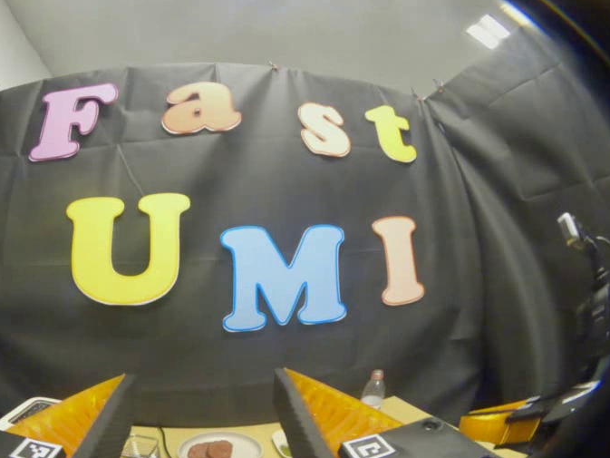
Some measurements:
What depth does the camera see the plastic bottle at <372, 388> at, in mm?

The plastic bottle at <372, 388> sits about 720 millimetres away.

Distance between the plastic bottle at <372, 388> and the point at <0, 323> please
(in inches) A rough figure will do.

It comes to 45 inches.

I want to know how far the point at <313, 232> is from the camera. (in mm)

Estimated at 919 millimetres.

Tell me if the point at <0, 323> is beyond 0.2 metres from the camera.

yes

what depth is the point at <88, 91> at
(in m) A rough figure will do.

Approximately 0.73 metres.

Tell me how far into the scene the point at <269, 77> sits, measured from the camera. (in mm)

Around 1022 millimetres.

